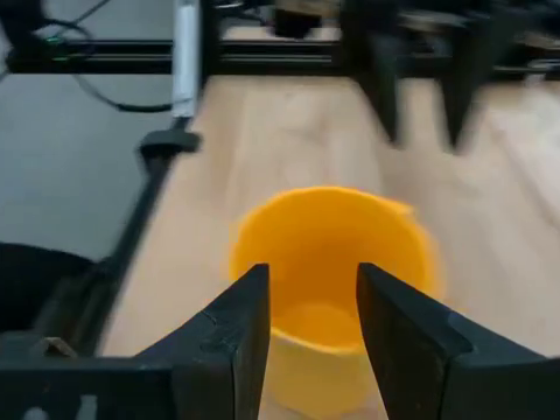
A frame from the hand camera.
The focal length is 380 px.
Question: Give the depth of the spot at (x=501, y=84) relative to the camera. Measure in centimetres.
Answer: 48.2 centimeters

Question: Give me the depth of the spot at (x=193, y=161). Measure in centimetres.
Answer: 36.7 centimeters

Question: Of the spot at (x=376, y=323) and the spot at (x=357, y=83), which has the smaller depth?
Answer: the spot at (x=376, y=323)

